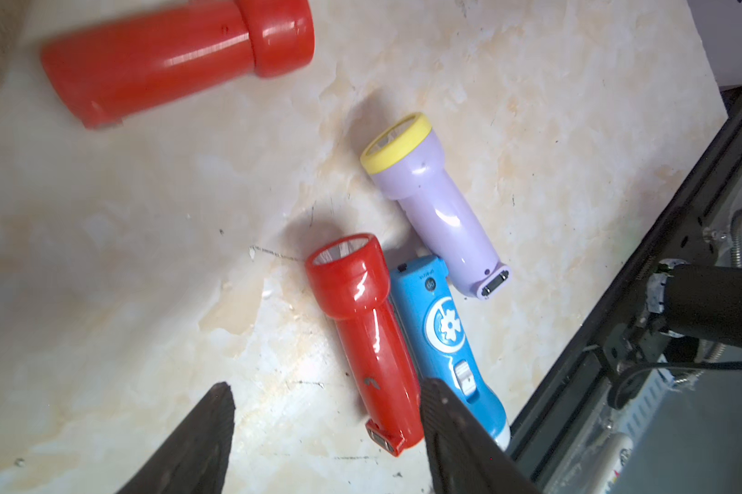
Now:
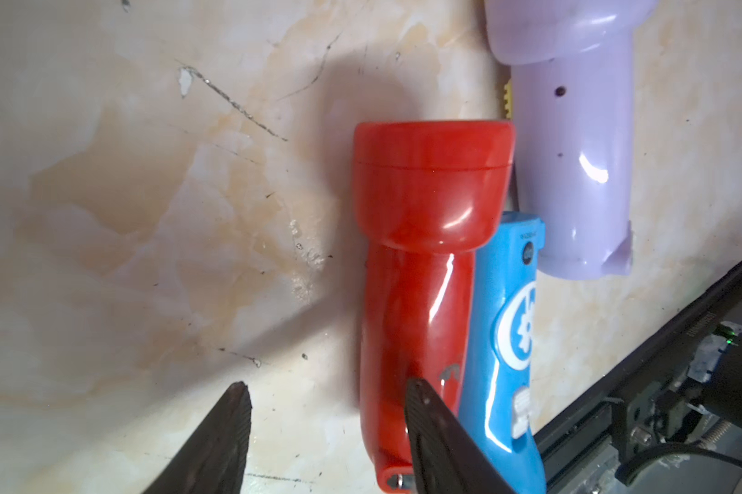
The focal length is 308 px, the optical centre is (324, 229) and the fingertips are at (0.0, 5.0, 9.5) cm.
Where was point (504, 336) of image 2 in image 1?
[431, 336]
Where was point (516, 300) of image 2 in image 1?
[431, 313]
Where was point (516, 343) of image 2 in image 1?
[443, 337]
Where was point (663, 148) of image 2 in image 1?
[546, 165]
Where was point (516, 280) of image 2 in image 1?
[426, 302]
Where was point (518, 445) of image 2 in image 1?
[473, 398]
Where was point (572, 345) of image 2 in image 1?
[536, 316]
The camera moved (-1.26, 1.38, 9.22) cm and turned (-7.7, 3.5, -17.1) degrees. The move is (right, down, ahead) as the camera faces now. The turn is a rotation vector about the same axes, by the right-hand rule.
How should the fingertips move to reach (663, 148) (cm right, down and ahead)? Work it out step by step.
Same point in image 1: (546, 165)
Lens distortion: small
Without the rotation = (546, 165) rotated by (7.7, -3.5, 17.1) degrees = (538, 190)
Parallax in x = 538 − 663 = -125 px
Pixels from centre = 538 − 324 = 214 px
Depth = (focal length × move right − pixels from centre × move ahead) ÷ parallax = (308 × (-1.26) − 214 × 9.22) ÷ (-125) = (-388.08 − 1973.08) ÷ (-125) = -2361.16 ÷ (-125) = 18.9 cm
Right of the camera ≈ 20.9 cm
Down from the camera ≈ -4.6 cm
From the fingertips = (right, down, depth) − fingertips = (20.9, -4.6, 18.9) − (0.0, 5.0, 9.5) = (20.9, -9.6, 9.4) cm
Between the fingers? no
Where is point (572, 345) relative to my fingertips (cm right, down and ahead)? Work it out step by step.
Same point in image 1: (536, 316)
Lens distortion: small
Without the rotation = (536, 316) rotated by (7.7, -3.5, 17.1) degrees = (476, 322)
Parallax in x = 476 − 572 = -96 px
Pixels from centre = 476 − 324 = 152 px
Depth = (focal length × move right − pixels from centre × move ahead) ÷ parallax = (308 × (-1.26) − 152 × 9.22) ÷ (-96) = (-388.08 − 1401.44) ÷ (-96) = -1789.52 ÷ (-96) = 18.6 cm
Right of the camera ≈ 15.0 cm
Down from the camera ≈ 6.7 cm
From the fingertips = (right, down, depth) − fingertips = (15.0, 6.7, 18.6) − (0.0, 5.0, 9.5) = (15.0, 1.7, 9.1) cm
Between the fingers? no
